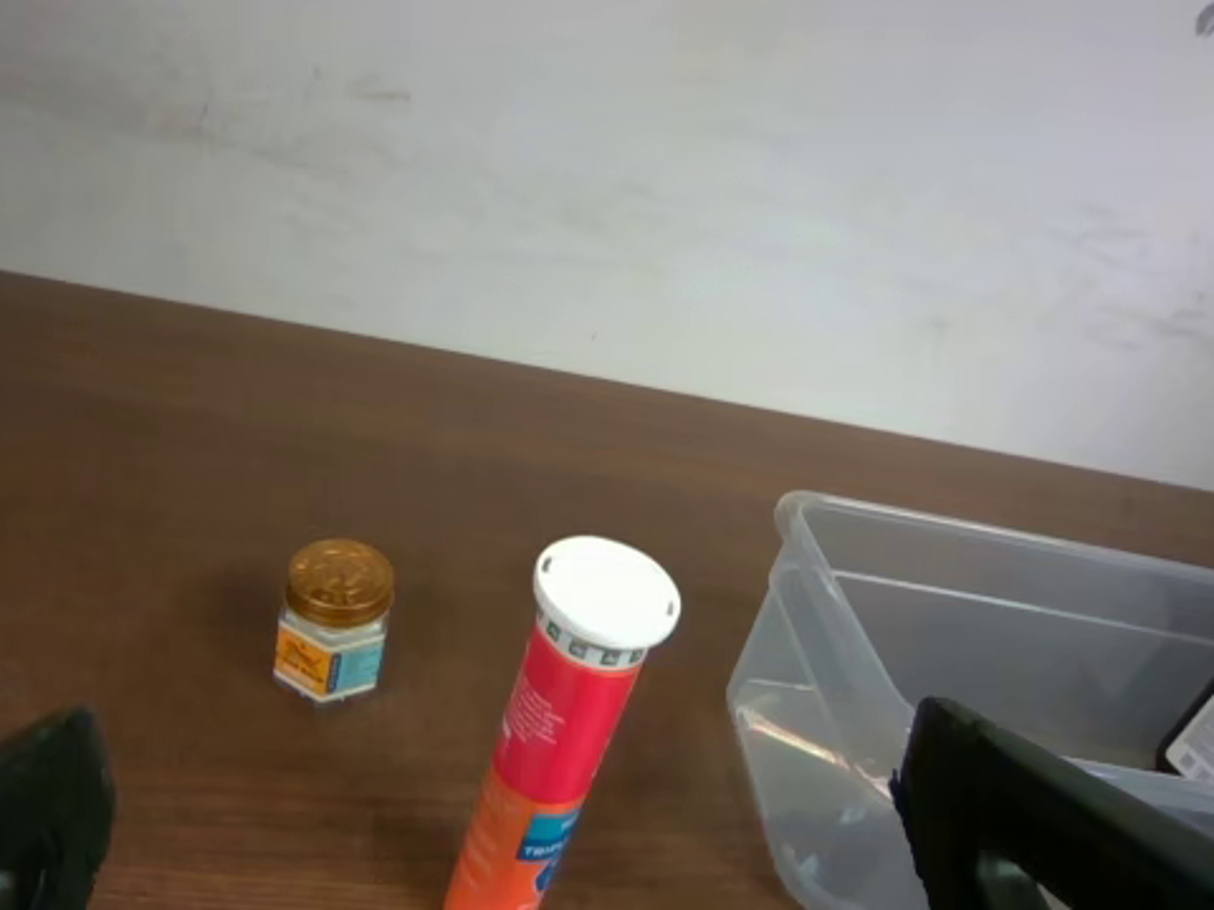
Query: Tell me the width of the small gold-lidded jar at (330, 623) in the real world.
Result: 1.6 inches
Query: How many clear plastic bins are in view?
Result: There is one clear plastic bin.
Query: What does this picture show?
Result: A small jar with a gold-coloured lid, a red and orange tube with a white cap, and a clear plastic bin sit on a brown wooden surface by a pale wall, with dark gripper fingers at the lower edges.
Query: How long is the small gold-lidded jar at (330, 623) physically?
Result: 2.4 inches
Query: What distance is there between the small gold-lidded jar at (330, 623) and the orange tube at (562, 736)?
Result: 5.2 inches
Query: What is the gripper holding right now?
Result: Nothing.
